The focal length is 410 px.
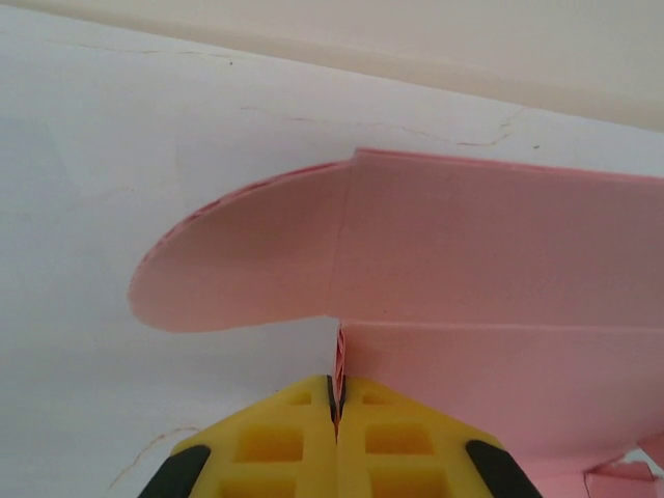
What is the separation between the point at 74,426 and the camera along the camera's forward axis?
0.181 m

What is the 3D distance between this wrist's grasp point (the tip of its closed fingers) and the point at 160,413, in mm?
135

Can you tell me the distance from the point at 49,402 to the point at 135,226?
99 mm

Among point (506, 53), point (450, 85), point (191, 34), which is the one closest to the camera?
point (191, 34)

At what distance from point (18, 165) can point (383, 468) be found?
27.6 centimetres

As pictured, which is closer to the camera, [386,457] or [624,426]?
[386,457]

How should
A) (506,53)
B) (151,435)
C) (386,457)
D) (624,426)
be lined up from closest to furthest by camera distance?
(386,457) → (624,426) → (151,435) → (506,53)

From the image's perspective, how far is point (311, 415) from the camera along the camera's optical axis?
7.3cm

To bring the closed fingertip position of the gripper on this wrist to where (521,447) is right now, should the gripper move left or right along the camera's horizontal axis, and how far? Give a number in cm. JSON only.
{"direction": "right", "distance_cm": 7.5}

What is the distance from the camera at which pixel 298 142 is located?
11.71 inches

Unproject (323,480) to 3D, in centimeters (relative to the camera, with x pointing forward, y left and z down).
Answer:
(5.5, 0.1, 3.2)

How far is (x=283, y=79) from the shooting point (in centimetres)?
32.8

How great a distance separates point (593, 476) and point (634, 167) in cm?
31.1

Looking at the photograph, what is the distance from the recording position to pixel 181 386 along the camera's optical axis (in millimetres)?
199

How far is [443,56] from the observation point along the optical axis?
1.142 ft

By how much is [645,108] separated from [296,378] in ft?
1.407

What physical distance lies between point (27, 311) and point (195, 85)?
0.191 m

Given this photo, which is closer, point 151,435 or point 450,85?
point 151,435

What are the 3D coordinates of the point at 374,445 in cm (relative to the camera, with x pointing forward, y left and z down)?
(7.1, -0.7, 3.5)

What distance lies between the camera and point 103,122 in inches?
10.54

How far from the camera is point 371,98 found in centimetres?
34.0

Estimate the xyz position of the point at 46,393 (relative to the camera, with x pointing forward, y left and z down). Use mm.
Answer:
(185, 131, 67)

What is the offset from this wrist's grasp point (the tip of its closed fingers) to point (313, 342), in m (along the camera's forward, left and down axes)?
(0.131, 0.012, 0.017)

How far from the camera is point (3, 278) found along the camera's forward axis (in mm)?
206

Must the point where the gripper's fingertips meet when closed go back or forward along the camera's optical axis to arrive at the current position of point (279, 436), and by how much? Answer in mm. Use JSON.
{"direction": "back", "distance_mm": 21}

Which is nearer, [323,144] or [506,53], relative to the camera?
[323,144]
